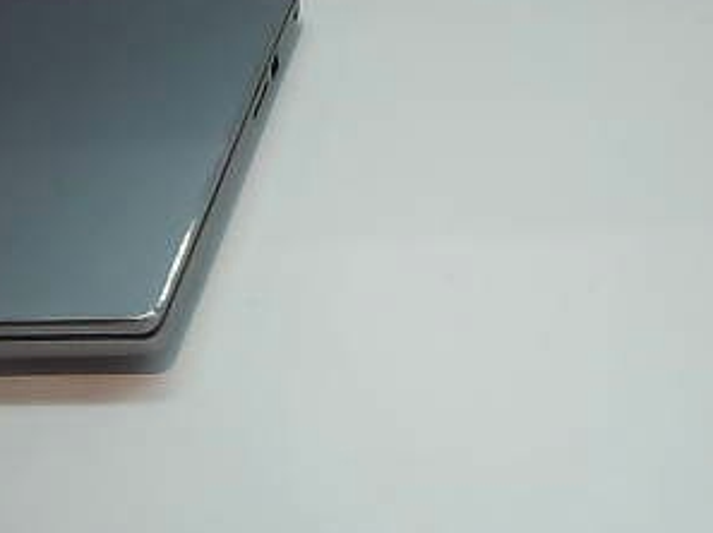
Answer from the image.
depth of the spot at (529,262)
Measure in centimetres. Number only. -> 32.3
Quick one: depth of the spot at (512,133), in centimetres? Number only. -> 38.3
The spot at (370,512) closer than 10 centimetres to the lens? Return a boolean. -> false
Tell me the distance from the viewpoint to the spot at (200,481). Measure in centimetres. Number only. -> 27.2
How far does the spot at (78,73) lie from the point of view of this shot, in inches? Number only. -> 16.2
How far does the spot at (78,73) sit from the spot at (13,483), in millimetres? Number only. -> 184
